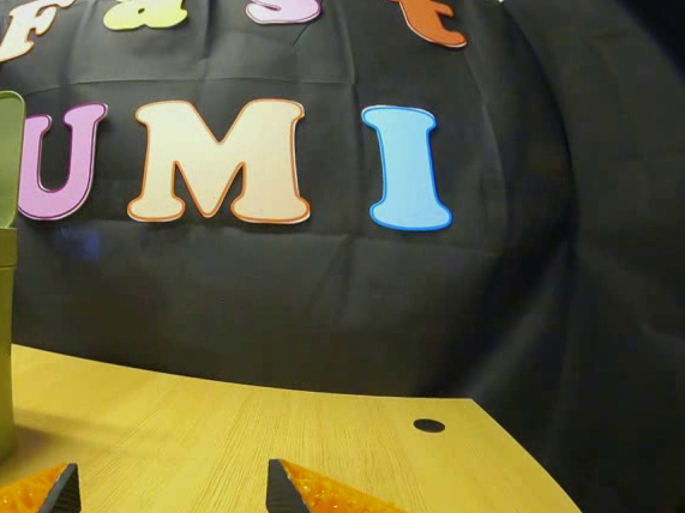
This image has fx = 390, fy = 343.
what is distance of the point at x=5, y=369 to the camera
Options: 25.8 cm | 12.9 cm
25.8 cm
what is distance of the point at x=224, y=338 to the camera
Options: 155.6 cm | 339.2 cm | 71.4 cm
71.4 cm
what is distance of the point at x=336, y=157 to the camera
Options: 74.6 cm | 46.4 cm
74.6 cm
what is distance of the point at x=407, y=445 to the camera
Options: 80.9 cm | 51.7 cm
51.7 cm
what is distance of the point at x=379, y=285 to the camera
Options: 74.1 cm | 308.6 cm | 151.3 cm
74.1 cm
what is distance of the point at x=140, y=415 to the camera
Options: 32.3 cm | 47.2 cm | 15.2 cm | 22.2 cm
47.2 cm
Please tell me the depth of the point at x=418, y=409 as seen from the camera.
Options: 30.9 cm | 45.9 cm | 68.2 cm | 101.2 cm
68.2 cm
